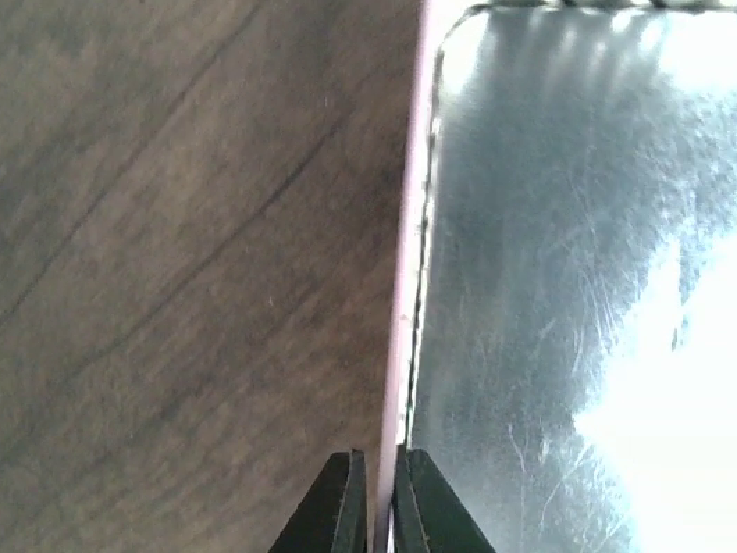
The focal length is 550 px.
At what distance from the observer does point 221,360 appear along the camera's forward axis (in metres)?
0.130

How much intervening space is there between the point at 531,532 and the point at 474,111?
95mm

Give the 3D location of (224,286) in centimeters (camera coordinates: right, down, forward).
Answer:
(-3.4, 0.3, 12.9)

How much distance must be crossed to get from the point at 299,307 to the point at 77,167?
2.55 inches

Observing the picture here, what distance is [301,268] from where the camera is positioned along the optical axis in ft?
0.413

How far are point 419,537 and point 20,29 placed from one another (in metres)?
0.147

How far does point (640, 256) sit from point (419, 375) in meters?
0.055

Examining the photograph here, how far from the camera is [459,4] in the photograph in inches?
4.72

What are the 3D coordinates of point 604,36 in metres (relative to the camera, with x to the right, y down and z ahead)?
(0.050, -0.051, 0.115)

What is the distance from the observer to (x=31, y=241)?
13.5 cm

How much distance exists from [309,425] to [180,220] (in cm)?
5.7

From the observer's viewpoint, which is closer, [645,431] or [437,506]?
[437,506]

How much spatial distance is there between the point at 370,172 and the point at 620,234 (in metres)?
0.056

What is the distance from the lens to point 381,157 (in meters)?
0.122

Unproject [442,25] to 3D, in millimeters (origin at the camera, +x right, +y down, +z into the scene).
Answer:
(16, -55, 121)

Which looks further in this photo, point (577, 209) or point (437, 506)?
point (577, 209)

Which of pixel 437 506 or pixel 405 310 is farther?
pixel 405 310

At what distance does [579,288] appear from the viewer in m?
0.118

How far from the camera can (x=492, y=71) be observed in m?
0.120

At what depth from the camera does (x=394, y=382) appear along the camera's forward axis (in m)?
0.125

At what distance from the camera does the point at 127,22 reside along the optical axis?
0.130m
